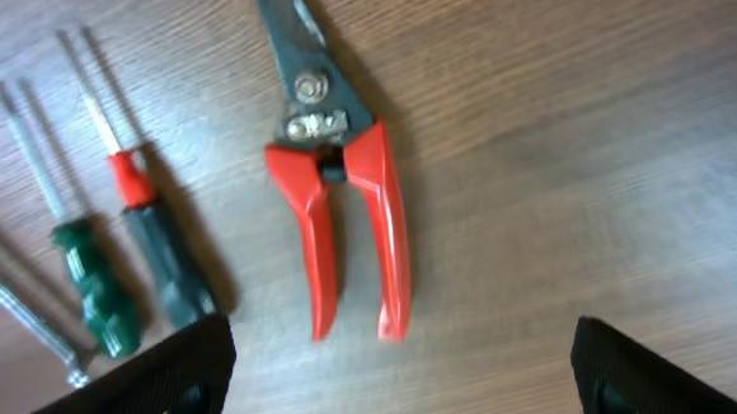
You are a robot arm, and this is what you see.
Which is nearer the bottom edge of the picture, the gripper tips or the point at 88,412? The point at 88,412 is nearer the bottom of the picture than the gripper tips.
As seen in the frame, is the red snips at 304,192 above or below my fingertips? In the frame, the red snips at 304,192 is above the fingertips.
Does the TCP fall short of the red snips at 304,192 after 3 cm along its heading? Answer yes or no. yes
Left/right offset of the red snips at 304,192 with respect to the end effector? Probably 4.0 cm left.
